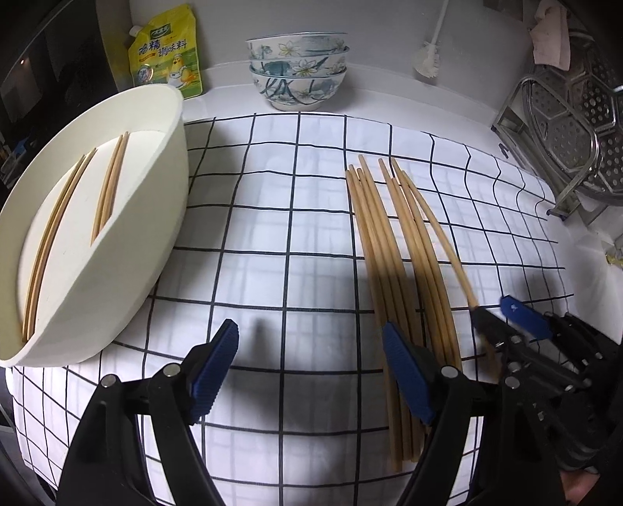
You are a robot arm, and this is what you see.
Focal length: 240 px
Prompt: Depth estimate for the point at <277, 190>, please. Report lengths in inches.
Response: Close to 7.4 inches.

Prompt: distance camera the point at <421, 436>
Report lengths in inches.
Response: I'd estimate 4.4 inches.

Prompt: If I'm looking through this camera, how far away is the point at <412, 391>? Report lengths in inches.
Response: It's roughly 3.0 inches from the lens.

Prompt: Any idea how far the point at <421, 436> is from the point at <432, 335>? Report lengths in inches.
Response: My estimate is 2.8 inches.

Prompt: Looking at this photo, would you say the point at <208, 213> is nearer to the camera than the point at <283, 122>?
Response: Yes.

